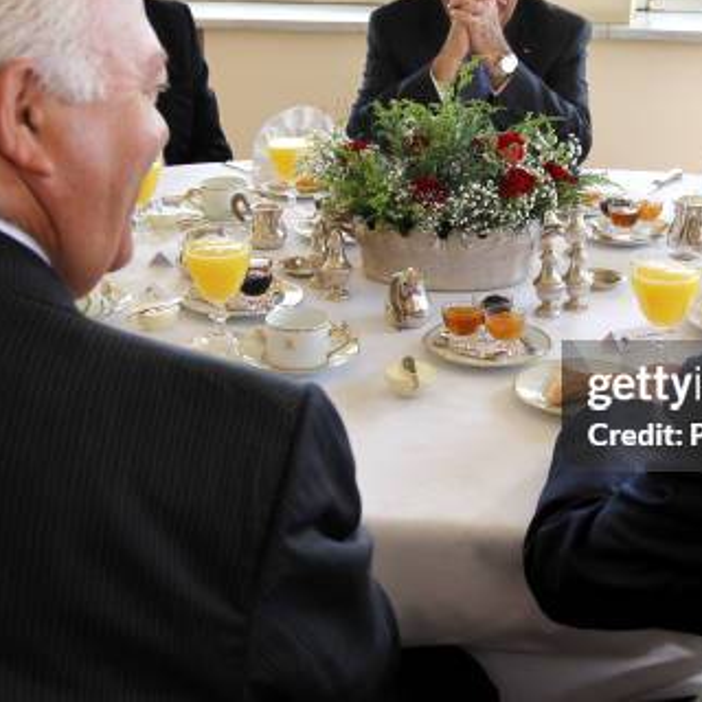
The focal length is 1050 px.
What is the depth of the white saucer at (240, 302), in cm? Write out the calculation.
Edge pixels: (182, 306), (304, 295)
Physical span ~ 20.8 cm
Span in pixels = sqrt((304 - 182)**2 + (306 - 295)**2) = 122 px
Depth = focal length * physical span / span in pixels = 1050 * 20.8 / 122 = 179.0 cm
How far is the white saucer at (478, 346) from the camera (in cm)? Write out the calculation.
Edge pixels: (424, 346), (551, 346)
Physical span ~ 19.3 cm
Span in pixels = 551 - 424 = 127 px
Depth = focal length * physical span / span in pixels = 1050 * 19.3 / 127 = 159.6 cm
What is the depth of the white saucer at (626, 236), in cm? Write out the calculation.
Edge pixels: (588, 227), (664, 234)
Physical span ~ 15.7 cm
Span in pixels = sqrt((664 - 588)**2 + (234 - 227)**2) = 76 px
Depth = focal length * physical span / span in pixels = 1050 * 15.7 / 76 = 216.9 cm
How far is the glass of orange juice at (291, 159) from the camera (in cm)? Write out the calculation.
Edge pixels: (288, 137), (288, 186)
Physical span ~ 11.7 cm
Span in pixels = 186 - 137 = 49 px
Depth = focal length * physical span / span in pixels = 1050 * 11.7 / 49 = 250.7 cm
